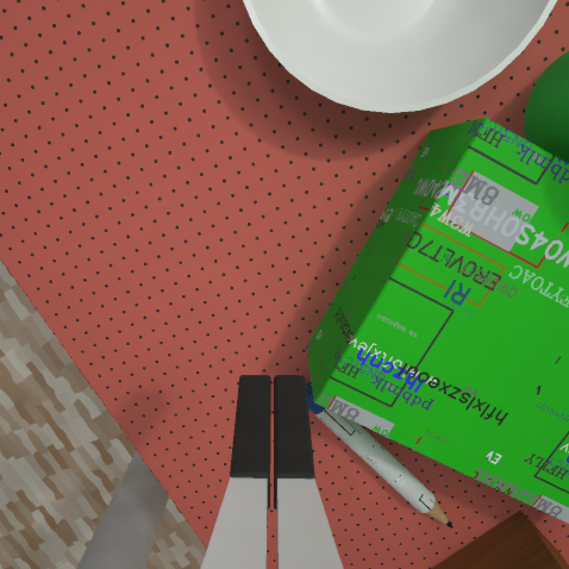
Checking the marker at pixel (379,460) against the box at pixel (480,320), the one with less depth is the box.
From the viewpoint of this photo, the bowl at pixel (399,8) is 21 centimetres away.
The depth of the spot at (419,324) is 19 centimetres.
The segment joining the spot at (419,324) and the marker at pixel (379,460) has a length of 12 centimetres.
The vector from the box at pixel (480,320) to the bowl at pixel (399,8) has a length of 16 centimetres.
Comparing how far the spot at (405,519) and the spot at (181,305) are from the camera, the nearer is the spot at (181,305).
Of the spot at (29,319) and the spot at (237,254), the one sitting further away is the spot at (29,319).
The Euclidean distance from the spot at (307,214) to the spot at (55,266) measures 16 centimetres.
